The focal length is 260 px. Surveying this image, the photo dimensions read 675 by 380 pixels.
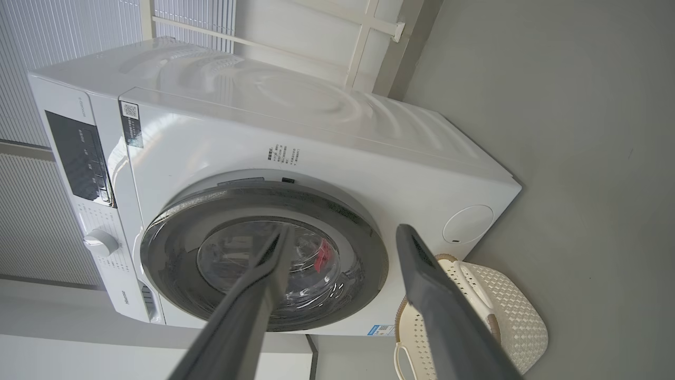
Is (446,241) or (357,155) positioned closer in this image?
(357,155)

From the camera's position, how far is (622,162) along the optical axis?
336 mm

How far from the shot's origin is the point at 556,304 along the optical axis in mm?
397

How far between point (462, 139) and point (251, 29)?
90.7cm

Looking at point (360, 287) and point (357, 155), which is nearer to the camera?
point (357, 155)

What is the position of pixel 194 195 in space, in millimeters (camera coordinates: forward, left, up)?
(403, 226, -10)

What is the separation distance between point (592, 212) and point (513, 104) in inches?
10.80

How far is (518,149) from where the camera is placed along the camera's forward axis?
51.1cm

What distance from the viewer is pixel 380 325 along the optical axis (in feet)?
2.38

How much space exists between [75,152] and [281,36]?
2.861 ft

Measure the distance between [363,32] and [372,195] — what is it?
0.82 metres

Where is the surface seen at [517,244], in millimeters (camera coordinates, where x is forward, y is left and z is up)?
(484, -345, -106)

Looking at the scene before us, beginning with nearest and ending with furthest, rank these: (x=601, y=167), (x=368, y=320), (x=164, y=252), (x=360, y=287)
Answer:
(x=601, y=167), (x=164, y=252), (x=360, y=287), (x=368, y=320)

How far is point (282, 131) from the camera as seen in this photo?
39.2 cm

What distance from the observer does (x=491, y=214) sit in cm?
50.6

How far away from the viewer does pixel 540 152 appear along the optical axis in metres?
0.46

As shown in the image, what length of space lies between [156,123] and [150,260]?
26.7cm

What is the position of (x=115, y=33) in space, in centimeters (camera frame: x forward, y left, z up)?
(90.3, 81.8, 57.4)

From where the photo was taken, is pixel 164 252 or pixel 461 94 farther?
pixel 461 94

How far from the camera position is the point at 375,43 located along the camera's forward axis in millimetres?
1071

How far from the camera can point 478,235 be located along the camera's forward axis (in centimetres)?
53.7

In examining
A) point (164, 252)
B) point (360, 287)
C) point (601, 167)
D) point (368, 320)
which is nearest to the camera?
point (601, 167)

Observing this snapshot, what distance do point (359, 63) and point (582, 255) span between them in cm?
93.9
